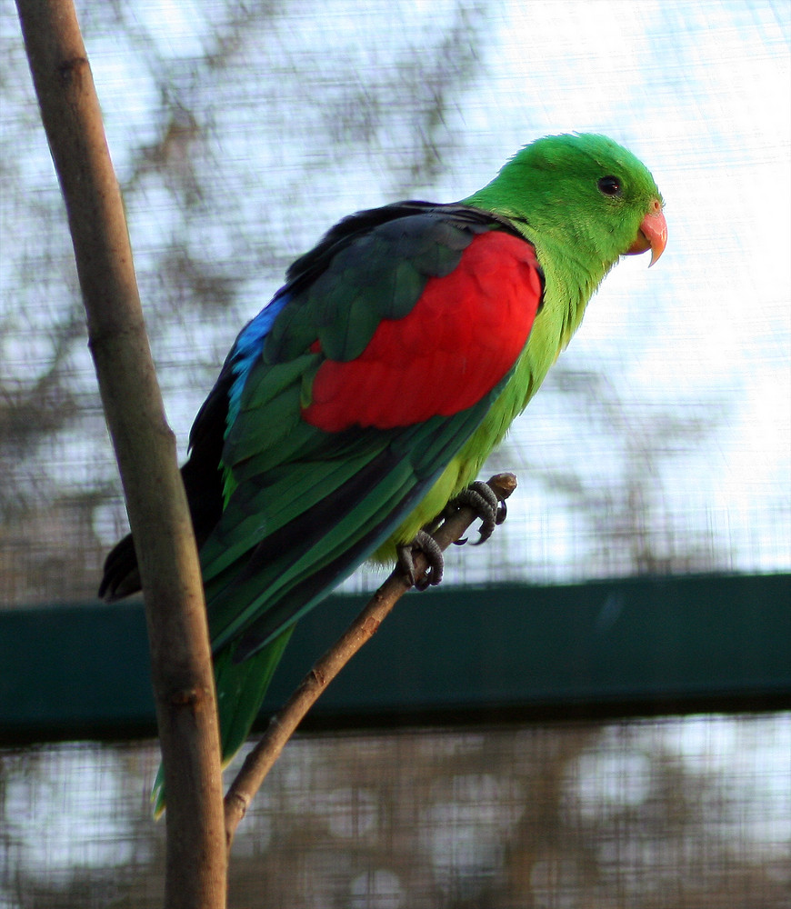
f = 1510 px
Can you tell me which is farther away, the thin branch at (337,662) or the parrot? Use a full sentence. For the thin branch at (337,662) versus the parrot, the deeper object is the parrot.
From this photo, how wide is the parrot? Use a full sentence. The real-world width of the parrot is close to 11.7 cm.
Measure longest side of the parrot. Use a full sentence. In the real world, the longest dimension of the parrot is about 30.8 cm.
longest dimension the thin branch at (337,662)
Use a full sentence. In the real world, the longest dimension of the thin branch at (337,662) is about 14.2 cm.
